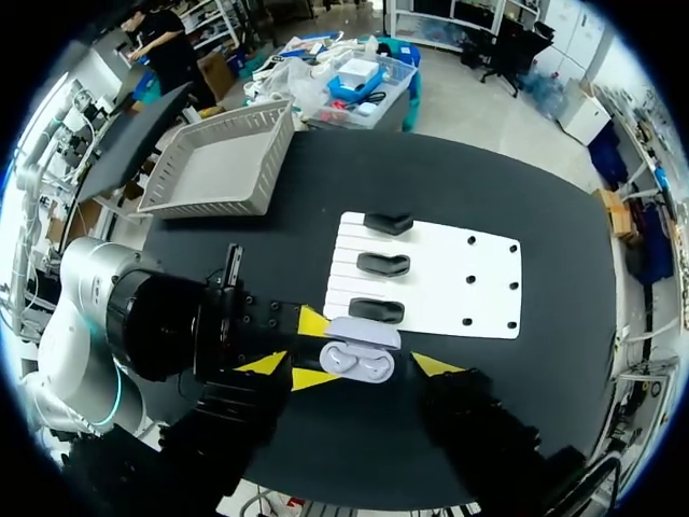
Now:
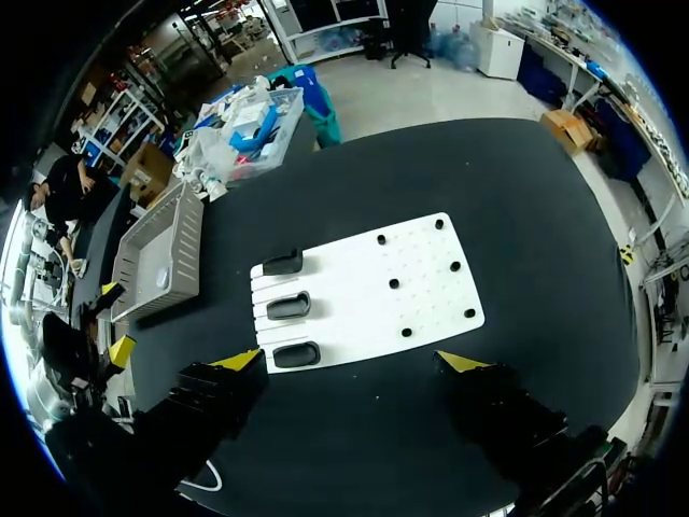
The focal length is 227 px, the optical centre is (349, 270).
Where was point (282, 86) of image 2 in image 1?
[385, 54]
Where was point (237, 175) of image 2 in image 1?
[324, 117]
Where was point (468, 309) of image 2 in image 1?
[512, 322]
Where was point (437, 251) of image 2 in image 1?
[506, 268]
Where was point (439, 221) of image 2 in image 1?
[514, 246]
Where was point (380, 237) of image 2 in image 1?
[472, 238]
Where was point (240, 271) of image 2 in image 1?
[326, 210]
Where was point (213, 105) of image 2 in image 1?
[305, 41]
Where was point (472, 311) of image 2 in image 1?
[514, 324]
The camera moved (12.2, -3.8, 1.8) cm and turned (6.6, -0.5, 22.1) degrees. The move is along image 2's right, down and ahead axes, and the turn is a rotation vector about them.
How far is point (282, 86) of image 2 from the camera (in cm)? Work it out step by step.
In image 1: (385, 54)
Lens distortion: too large to triangulate
Estimated depth ≈ 83.8 cm
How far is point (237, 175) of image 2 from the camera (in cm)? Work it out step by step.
In image 1: (324, 117)
Lens distortion: too large to triangulate
Estimated depth ≈ 56.9 cm
